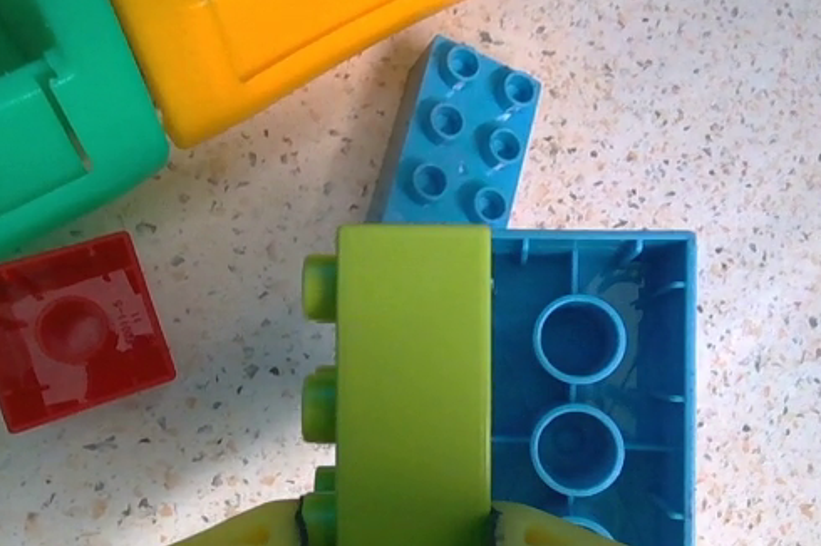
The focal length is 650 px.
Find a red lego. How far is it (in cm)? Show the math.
Location: (66, 325)
Edge pixels: (42, 253), (93, 405)
Apparent span = sqrt((93 - 42)**2 + (405 - 253)**2) = 160 px
Physical span ~ 3.1 cm
Depth = focal length * physical span / apparent span = 650 * 3.1 / 160 = 12.6 cm
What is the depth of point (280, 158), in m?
0.167
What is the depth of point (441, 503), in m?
0.077
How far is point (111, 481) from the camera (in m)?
0.146
